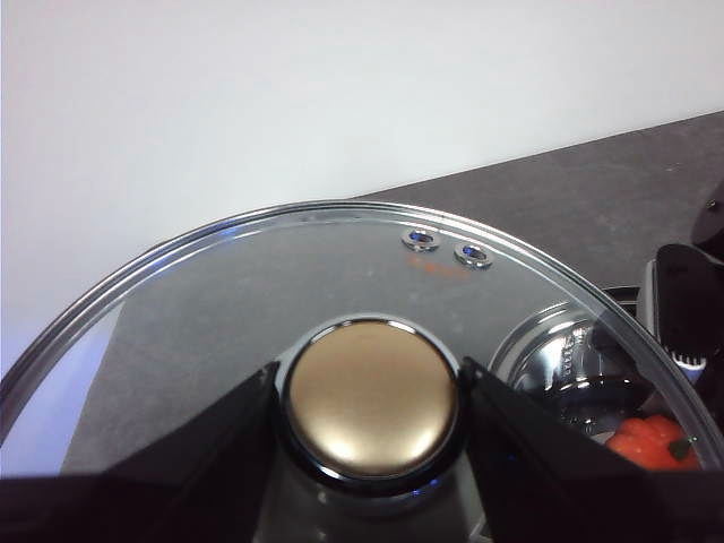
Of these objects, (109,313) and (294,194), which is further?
(294,194)

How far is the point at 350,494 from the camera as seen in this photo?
9.9 centimetres

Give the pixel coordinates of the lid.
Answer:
(227, 273)

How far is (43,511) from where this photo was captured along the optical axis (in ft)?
0.17

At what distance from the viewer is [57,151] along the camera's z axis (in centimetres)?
74.0

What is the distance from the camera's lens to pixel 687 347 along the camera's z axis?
259 millimetres

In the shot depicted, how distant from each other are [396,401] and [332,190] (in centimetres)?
78.1

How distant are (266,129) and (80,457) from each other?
496 millimetres

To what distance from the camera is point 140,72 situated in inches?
27.30

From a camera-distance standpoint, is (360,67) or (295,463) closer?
(295,463)

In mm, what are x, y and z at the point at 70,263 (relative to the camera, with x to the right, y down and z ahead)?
(-500, -16, 863)

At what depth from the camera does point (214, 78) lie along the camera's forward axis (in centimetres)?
71.6

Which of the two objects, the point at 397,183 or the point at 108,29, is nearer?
the point at 108,29

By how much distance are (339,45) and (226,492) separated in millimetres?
720

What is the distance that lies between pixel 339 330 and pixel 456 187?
2.529 ft

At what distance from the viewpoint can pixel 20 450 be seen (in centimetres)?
16.1

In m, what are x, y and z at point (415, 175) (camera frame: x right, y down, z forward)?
(0.078, -0.165, 0.877)

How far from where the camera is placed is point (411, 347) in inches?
4.61
